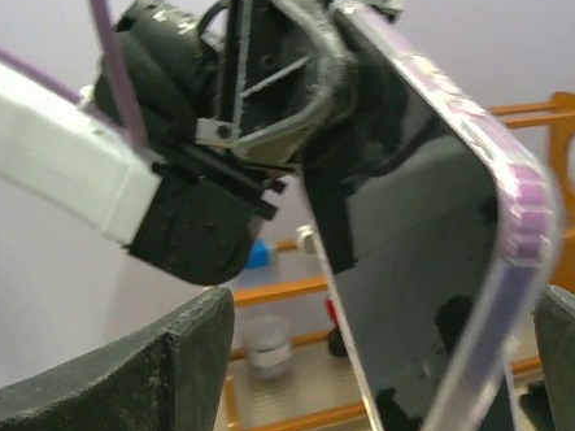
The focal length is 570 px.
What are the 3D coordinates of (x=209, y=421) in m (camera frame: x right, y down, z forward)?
(-0.017, 0.047, 0.132)

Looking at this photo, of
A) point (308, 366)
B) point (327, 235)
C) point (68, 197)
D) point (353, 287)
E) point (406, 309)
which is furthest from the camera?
point (308, 366)

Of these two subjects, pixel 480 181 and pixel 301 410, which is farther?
pixel 301 410

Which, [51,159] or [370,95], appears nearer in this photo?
[370,95]

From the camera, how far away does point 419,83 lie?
119 millimetres

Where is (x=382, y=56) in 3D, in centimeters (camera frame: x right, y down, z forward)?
(2.4, -4.1, 14.4)

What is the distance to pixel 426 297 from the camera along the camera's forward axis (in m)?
0.106

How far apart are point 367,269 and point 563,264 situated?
2.263 ft

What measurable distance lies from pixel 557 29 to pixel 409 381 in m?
0.778

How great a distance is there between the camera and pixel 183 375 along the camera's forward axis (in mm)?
116

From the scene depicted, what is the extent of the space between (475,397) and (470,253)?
27 mm

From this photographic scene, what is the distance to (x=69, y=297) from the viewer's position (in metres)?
0.737

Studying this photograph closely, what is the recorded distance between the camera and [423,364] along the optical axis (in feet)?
0.345

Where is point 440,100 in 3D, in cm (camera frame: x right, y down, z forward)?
(3.1, -2.3, 11.0)

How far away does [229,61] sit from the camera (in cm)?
25.2

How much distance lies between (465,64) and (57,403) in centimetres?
73.9

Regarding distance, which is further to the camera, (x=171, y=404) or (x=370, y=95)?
(x=370, y=95)

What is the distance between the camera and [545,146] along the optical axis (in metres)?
0.742

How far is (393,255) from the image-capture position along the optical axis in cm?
12.3

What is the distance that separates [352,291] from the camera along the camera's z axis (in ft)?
0.481

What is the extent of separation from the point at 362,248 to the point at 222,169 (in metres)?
0.200

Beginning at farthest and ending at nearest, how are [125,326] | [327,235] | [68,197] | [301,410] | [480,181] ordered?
1. [125,326]
2. [301,410]
3. [68,197]
4. [327,235]
5. [480,181]

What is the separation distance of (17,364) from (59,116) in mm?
527
